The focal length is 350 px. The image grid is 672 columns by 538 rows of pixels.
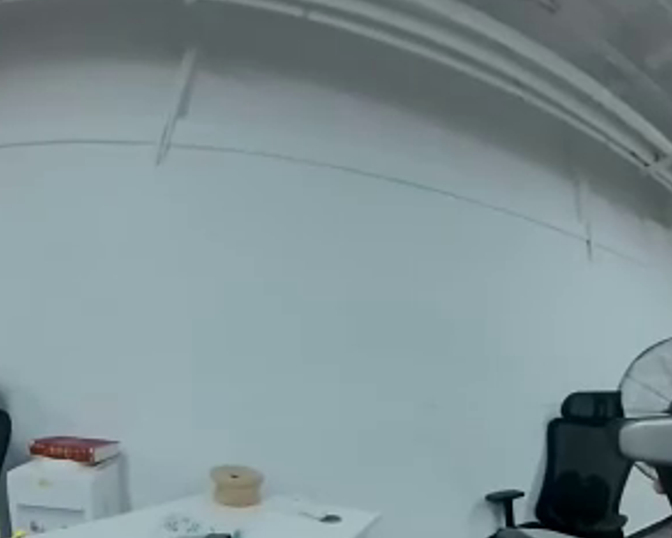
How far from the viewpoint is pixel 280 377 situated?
1.357 meters

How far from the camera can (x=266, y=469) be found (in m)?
1.220

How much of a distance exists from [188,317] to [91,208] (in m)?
0.658

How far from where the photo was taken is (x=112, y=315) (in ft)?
4.224

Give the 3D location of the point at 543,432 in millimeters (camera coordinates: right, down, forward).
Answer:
(1147, 862, 1564)

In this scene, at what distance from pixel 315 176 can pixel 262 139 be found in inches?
12.19

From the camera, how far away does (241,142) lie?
5.420 feet

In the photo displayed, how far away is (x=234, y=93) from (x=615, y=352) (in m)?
2.781

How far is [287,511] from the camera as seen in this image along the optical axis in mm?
880

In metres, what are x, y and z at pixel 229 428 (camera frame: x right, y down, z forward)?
(-0.429, 0.603, 1.246)

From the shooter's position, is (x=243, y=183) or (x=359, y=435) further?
(x=243, y=183)

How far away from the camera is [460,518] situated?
1315 millimetres

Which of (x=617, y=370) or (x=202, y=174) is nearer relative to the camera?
(x=202, y=174)

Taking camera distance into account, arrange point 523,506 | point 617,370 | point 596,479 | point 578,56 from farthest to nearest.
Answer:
point 578,56 → point 617,370 → point 523,506 → point 596,479

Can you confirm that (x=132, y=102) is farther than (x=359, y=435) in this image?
Yes

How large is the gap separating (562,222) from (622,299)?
2.470 ft

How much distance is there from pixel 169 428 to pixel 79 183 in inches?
44.57

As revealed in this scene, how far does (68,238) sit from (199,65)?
3.607ft

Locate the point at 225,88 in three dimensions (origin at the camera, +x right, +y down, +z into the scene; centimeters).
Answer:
(-57.2, -94.3, 178.0)

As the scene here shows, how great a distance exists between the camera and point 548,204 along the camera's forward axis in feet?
6.880

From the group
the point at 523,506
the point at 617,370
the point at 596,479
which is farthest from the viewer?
the point at 617,370

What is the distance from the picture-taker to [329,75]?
6.400 feet

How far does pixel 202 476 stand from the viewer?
1.159 m
